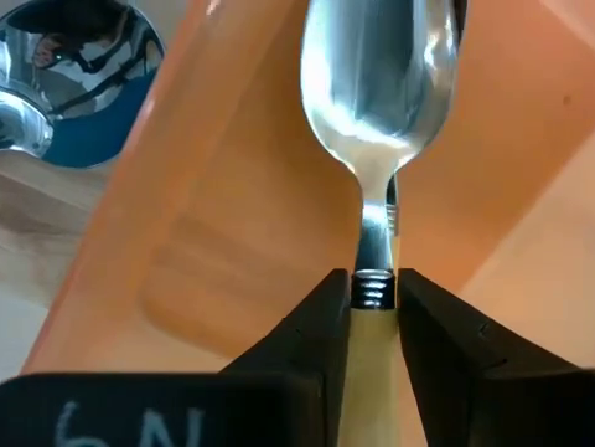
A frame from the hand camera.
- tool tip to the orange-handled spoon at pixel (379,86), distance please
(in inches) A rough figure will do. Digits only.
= 2
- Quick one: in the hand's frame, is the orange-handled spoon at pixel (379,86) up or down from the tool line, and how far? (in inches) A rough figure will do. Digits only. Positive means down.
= -2
